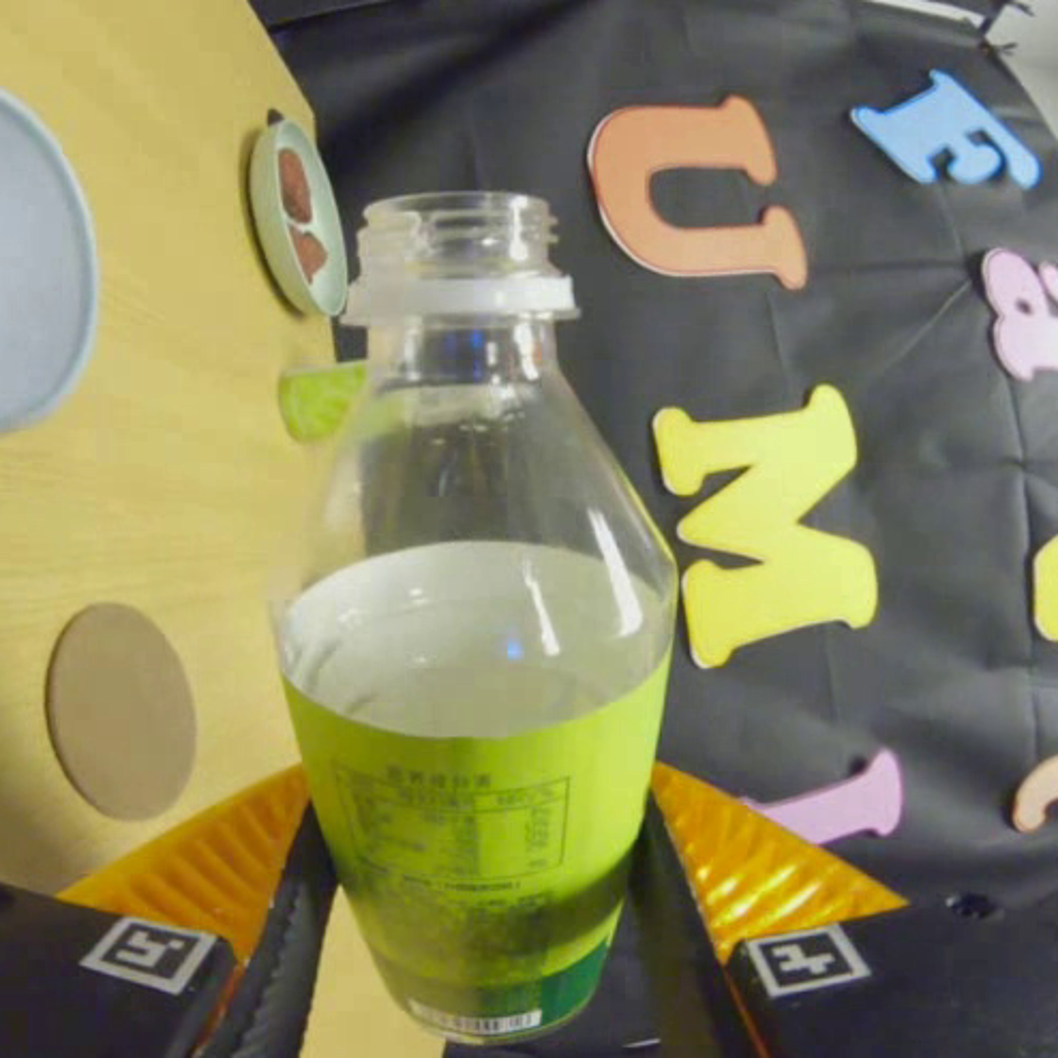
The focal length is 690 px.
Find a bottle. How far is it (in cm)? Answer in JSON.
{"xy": [478, 594], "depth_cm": 8.8}
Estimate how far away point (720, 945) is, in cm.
7.1
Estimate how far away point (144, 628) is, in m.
0.319
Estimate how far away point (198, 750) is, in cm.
33.1
